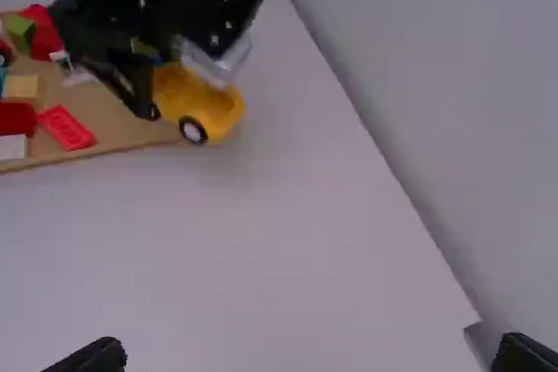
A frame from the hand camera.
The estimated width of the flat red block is 0.032m.
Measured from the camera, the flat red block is 0.432m away.
